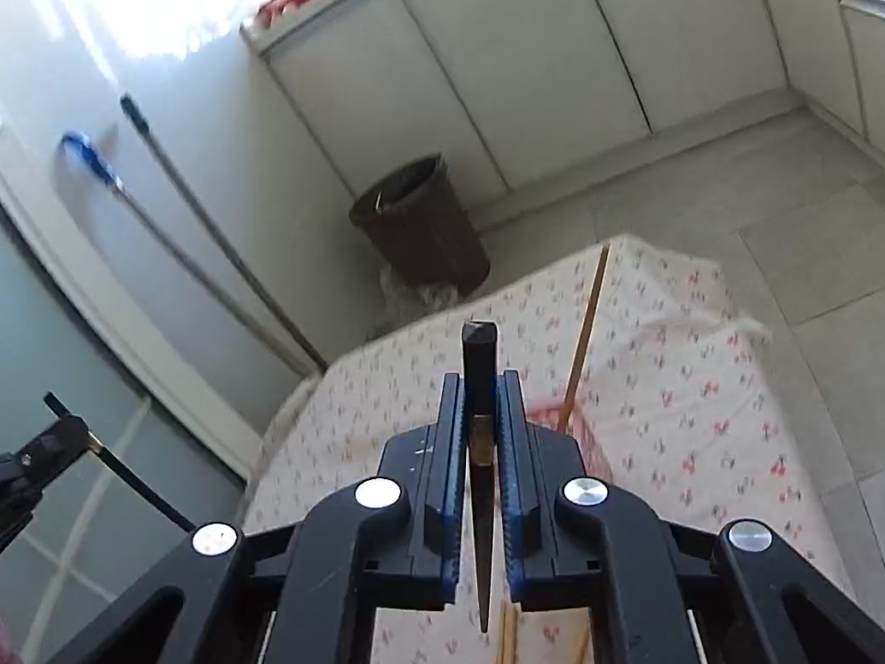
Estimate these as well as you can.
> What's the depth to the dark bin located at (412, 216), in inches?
45
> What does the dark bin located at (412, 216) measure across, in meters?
0.21
